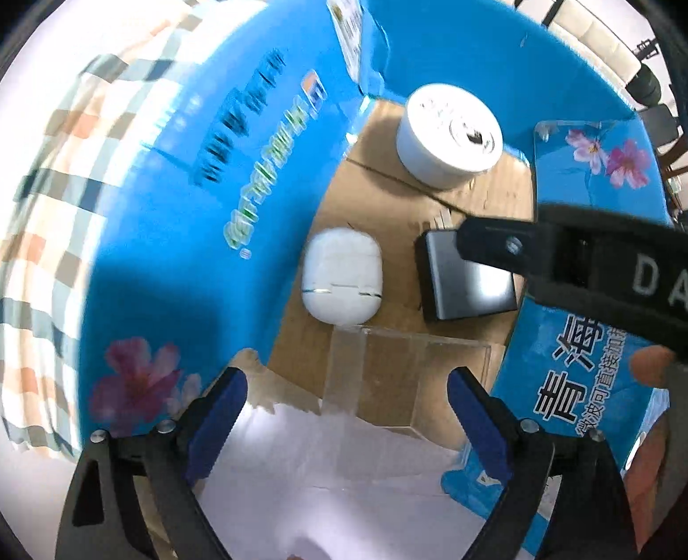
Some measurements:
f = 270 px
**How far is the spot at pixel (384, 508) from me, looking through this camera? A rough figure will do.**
11 centimetres.

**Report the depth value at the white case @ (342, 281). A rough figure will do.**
14 centimetres.

